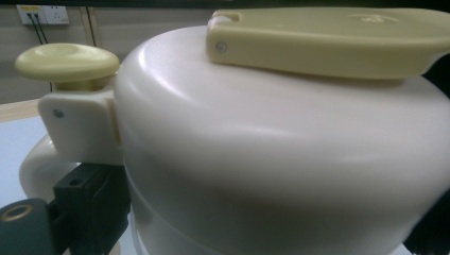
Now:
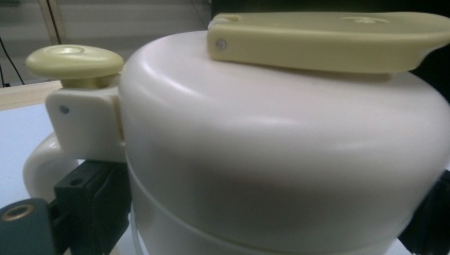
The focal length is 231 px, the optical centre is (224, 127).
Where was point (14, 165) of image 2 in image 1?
hidden
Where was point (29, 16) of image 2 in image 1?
[75, 37]
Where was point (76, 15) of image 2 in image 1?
[113, 34]
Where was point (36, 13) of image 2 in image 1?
[81, 34]
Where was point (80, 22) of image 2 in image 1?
[115, 40]
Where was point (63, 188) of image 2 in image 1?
on the gripper
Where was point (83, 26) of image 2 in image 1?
[118, 43]
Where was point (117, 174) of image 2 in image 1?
on the gripper
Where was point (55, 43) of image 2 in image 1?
hidden
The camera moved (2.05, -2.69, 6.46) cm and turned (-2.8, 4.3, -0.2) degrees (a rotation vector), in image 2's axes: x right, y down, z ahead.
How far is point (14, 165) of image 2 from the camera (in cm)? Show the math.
In image 1: hidden, so can't triangulate
Estimated depth ≈ 16.2 cm
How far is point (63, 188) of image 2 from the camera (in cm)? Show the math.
In image 1: it moves with the camera, so can't triangulate
Estimated depth ≈ 5.7 cm
